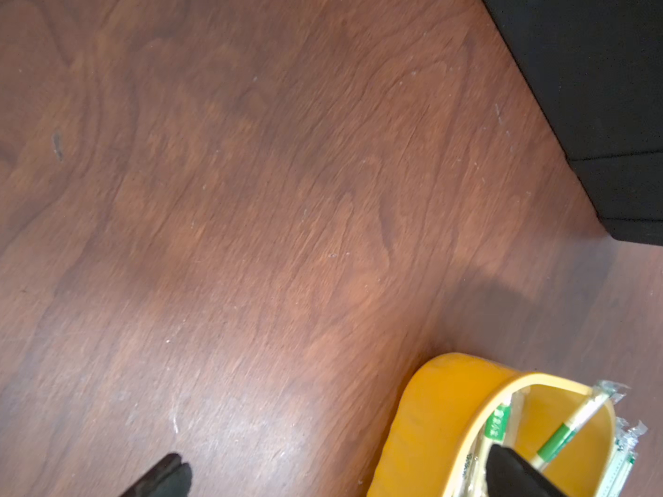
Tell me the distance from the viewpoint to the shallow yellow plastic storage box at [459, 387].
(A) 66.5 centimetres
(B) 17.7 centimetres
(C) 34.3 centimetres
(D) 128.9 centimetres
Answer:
(B)
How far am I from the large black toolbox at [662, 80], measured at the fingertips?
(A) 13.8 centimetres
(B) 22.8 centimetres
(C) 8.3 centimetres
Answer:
(B)
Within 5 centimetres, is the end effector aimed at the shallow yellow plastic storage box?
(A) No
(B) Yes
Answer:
(A)
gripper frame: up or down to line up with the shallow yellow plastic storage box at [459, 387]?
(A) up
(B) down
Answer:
(B)
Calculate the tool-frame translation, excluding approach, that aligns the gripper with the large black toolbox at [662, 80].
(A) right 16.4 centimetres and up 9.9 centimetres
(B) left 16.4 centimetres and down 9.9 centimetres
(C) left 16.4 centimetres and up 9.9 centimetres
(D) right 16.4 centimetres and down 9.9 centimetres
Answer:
(A)
